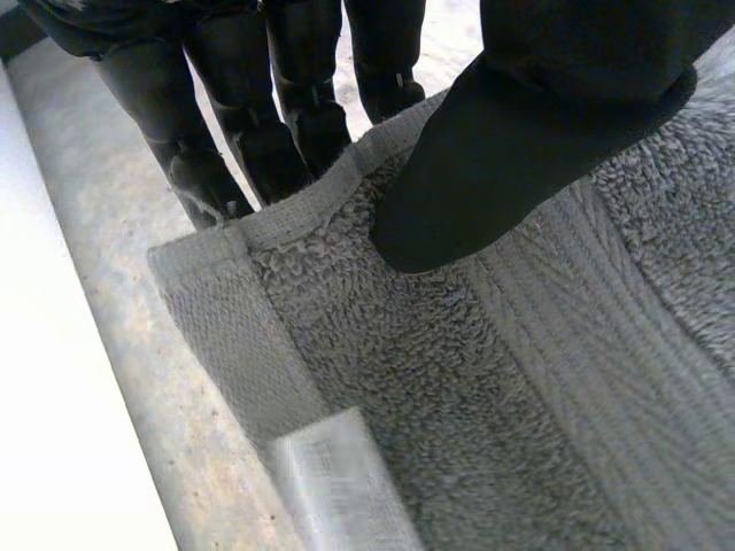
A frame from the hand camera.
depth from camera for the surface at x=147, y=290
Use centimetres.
67.7

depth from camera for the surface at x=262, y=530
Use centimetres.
50.5

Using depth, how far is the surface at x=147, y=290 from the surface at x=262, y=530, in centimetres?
38.2

